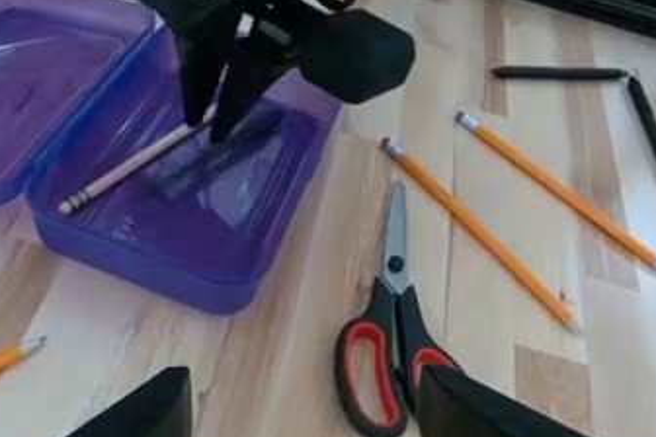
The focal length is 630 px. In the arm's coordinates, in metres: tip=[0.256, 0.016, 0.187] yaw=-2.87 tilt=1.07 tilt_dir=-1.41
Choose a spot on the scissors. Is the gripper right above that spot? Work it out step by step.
Scissors: pixel (391, 311)
Going straight down, the gripper lands: below the image
Error right in the image ≈ 0.104 m
Error up in the image ≈ 0.168 m
Image right, in the arm's axes = (cos(yaw), sin(yaw)) = (cos(-2.87), sin(-2.87)) = (-0.963, -0.268)
Image up, in the arm's axes = (-sin(yaw), cos(yaw)) = (0.268, -0.963)
Move = error right × image right + error up × image up = 0.104 × (-0.963, -0.268) + 0.168 × (0.268, -0.963) = (-0.055, -0.190) m
Target = tip + move = (0.256, 0.016) + (-0.055, -0.190) = (0.201, -0.174) m
Length of the move = √((-0.055)² + (-0.190)²) = 0.198 m
Lined up (within 0.02 m)? 0.198 ≥ 0.02, so no
